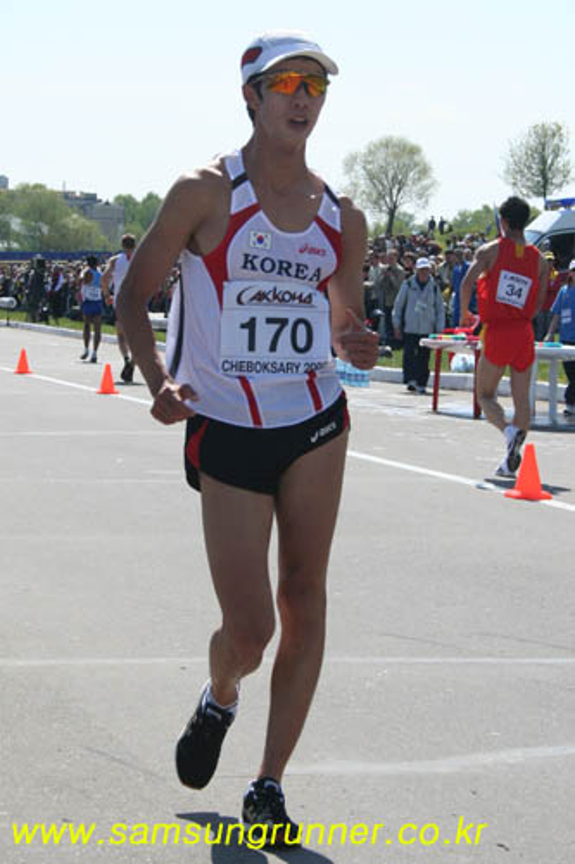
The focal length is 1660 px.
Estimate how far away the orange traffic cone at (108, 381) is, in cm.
1992.2
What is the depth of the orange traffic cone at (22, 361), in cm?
2376.6
